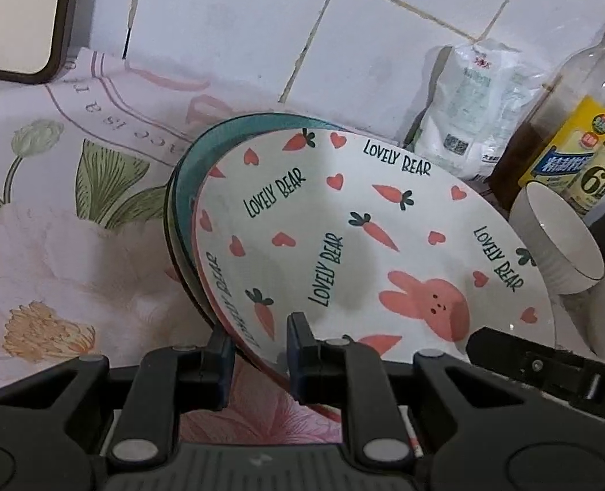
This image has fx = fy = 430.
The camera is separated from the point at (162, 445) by six centimetres.
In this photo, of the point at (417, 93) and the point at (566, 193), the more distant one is the point at (566, 193).
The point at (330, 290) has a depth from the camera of twenty centimetres.
